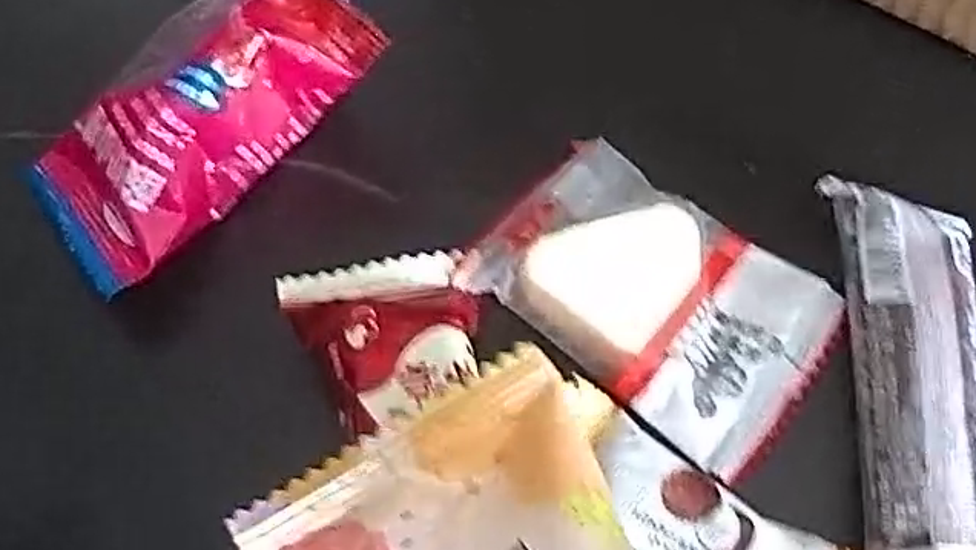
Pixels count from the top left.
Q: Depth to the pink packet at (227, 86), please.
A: Looks like 17 centimeters.
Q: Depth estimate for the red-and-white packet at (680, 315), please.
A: Maybe 16 centimeters.
